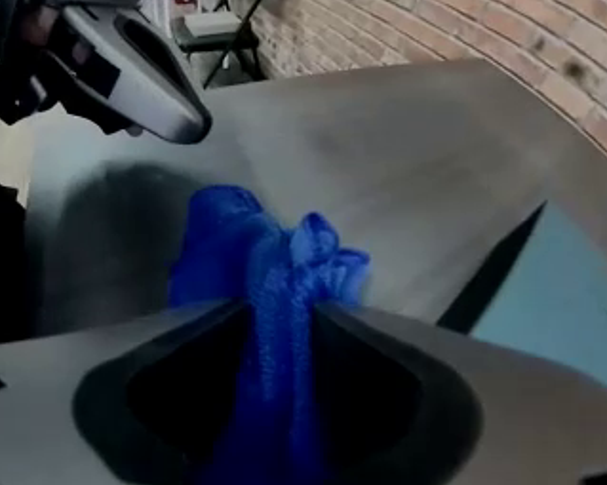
Question: Does point (x=391, y=23) lie beyond 2m of the camera? Yes or no?
Answer: no

Question: Between point (x=446, y=27) and point (x=208, y=122), which is nearer the lens?
Answer: point (x=208, y=122)

Question: Can you tell me whether point (x=115, y=160) or point (x=286, y=118) is closer to the camera?
Answer: point (x=115, y=160)

Question: Between point (x=417, y=295) and point (x=156, y=111), which is at greater depth?
Answer: point (x=417, y=295)

Question: distance point (x=391, y=23) and point (x=446, y=27)
In m, please. Round it. Just the number.
Answer: 0.19

